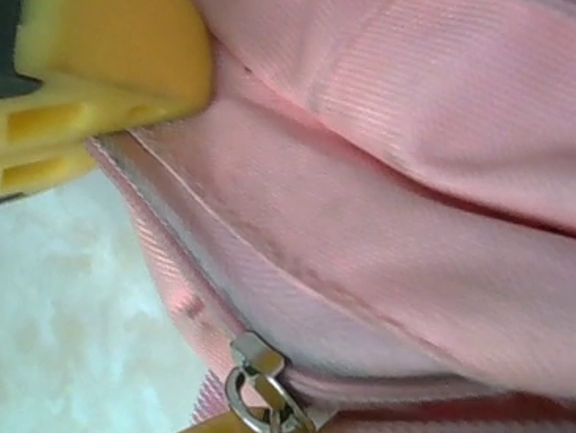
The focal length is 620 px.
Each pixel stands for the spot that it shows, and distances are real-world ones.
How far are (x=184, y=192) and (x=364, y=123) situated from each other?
0.093 feet

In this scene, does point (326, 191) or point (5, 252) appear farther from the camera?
point (5, 252)

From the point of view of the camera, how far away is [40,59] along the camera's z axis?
6.7 cm

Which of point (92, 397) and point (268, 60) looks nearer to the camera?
point (268, 60)

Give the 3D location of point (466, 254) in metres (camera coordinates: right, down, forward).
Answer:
(0.019, 0.004, 0.067)

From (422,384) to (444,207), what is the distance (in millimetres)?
20

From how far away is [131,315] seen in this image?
0.510 feet

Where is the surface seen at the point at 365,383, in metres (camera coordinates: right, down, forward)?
(0.009, 0.020, 0.073)

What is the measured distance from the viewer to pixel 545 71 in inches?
2.58

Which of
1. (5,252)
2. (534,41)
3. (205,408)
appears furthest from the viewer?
(5,252)

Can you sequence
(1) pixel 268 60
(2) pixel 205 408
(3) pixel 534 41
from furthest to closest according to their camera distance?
(2) pixel 205 408
(1) pixel 268 60
(3) pixel 534 41

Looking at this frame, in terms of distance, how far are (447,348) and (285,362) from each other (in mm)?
21

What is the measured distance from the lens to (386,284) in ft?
0.23

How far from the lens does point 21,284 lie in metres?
0.17

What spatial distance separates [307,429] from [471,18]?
5.5 cm

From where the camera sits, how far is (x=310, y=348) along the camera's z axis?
75 mm

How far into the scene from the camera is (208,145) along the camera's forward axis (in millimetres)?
90

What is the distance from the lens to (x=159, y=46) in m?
0.09

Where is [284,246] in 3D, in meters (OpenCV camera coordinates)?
(-0.001, 0.004, 0.078)

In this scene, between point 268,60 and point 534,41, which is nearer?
point 534,41

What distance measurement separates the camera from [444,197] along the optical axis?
0.07m

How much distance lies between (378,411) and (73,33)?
57 mm

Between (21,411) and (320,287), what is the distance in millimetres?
128
